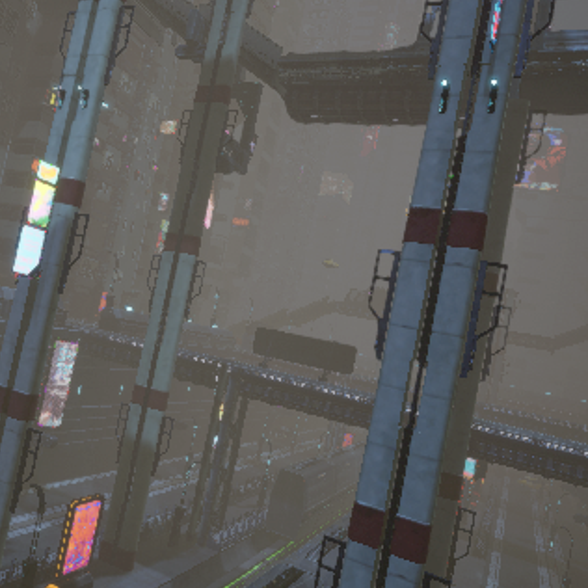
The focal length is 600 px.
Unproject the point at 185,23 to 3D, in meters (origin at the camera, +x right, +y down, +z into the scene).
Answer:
(-7.11, -17.21, 36.91)

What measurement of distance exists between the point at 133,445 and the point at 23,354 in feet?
38.8

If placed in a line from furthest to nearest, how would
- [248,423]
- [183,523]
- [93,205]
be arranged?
[248,423] > [93,205] > [183,523]

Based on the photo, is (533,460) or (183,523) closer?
(533,460)

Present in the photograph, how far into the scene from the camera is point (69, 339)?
42.9 meters

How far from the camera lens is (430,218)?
18578 millimetres

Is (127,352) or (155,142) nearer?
(127,352)

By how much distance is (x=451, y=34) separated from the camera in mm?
19189

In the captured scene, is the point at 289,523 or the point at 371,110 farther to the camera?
the point at 289,523

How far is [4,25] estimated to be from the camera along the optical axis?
45681 millimetres

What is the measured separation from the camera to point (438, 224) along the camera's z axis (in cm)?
1848

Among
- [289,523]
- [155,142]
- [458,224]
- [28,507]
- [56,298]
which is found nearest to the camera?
[458,224]

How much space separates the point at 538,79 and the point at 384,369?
1978 centimetres

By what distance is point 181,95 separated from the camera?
253 feet

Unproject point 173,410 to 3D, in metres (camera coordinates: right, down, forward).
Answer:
(-12.52, 11.72, 59.27)

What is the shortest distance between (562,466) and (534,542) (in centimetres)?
3449

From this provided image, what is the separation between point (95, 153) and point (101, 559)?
125ft

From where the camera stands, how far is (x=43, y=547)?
106 ft

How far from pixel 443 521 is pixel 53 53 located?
156ft

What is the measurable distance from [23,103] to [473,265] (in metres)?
45.9

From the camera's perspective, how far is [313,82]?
34.6m

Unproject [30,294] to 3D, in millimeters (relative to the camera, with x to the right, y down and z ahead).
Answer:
(-11184, 15, 23686)

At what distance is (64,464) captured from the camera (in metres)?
44.8
